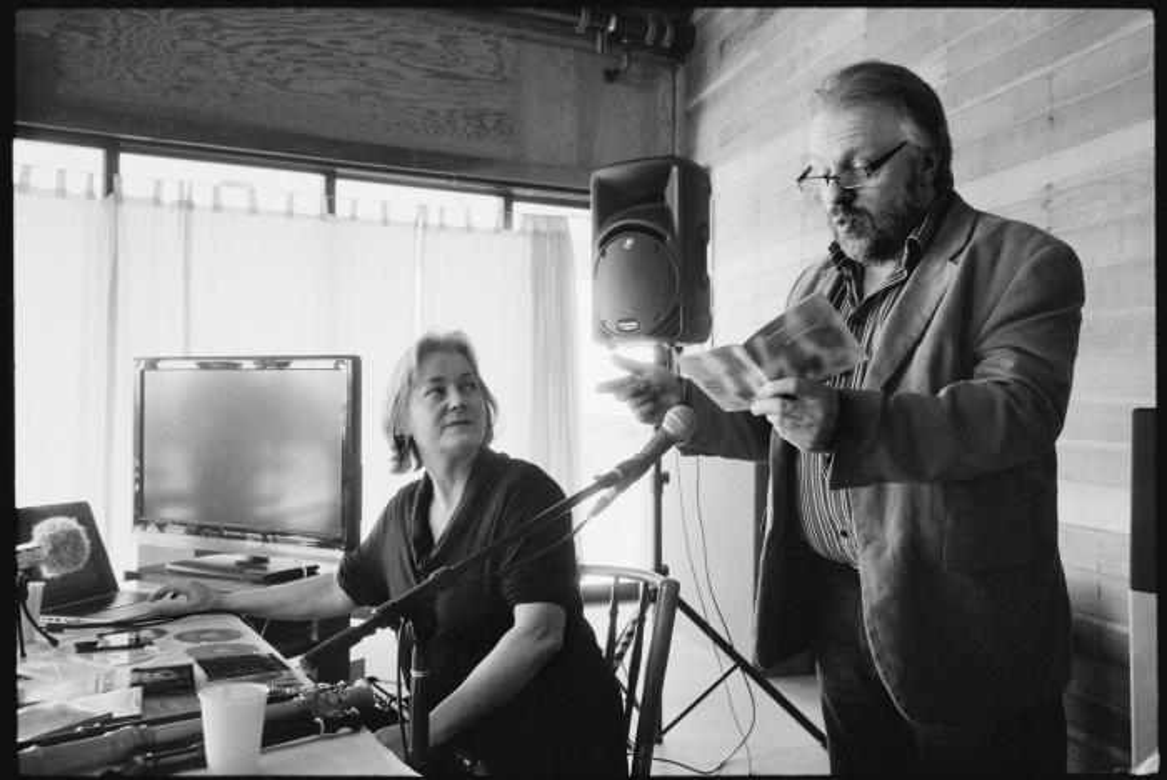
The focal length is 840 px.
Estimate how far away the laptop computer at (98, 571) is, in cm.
178.1
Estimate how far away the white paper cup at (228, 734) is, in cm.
91.2
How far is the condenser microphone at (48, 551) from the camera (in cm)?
144.0
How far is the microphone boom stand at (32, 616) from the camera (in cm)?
138.5
